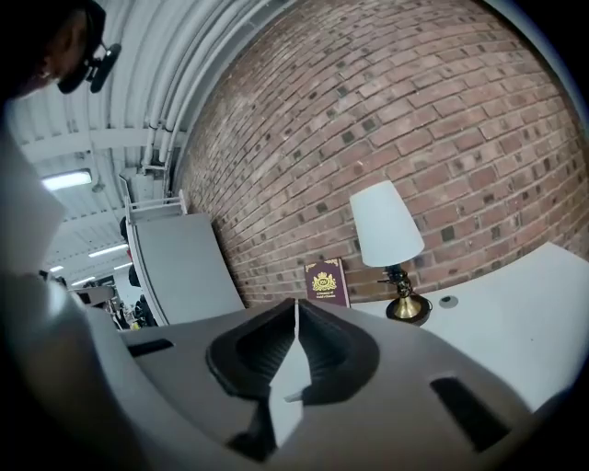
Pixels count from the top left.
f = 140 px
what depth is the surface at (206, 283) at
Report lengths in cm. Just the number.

77.2

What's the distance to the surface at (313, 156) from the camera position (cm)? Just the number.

48.1

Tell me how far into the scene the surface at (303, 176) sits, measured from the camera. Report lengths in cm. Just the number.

52.5

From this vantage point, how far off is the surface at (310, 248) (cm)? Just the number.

57.7

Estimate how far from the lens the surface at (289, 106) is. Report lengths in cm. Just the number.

47.5

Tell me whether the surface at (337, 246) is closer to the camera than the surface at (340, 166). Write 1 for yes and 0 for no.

0

